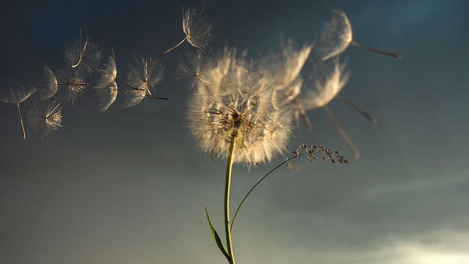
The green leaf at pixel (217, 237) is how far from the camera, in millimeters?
275 mm
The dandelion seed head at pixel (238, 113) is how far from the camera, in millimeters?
310 mm
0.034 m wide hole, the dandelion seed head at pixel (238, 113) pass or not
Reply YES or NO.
NO
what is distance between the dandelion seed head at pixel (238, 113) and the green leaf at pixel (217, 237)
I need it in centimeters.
8.9 cm
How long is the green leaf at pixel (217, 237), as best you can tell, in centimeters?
3.7 cm
